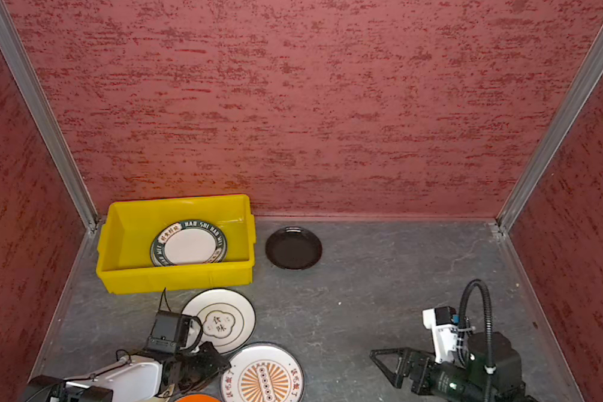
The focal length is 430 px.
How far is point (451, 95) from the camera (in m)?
0.989
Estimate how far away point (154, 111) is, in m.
1.021
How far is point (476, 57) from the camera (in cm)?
92.6
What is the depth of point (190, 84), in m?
0.965
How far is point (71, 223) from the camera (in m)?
1.196
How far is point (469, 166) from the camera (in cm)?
114.7
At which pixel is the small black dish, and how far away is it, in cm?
(292, 246), 116.7 cm
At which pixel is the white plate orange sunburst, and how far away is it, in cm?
(259, 383), 92.5 cm
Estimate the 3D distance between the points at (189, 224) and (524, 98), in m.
0.880
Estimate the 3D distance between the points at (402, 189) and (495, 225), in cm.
32.2
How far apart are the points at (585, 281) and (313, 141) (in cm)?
69.3
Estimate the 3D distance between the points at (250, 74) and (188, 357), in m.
0.611
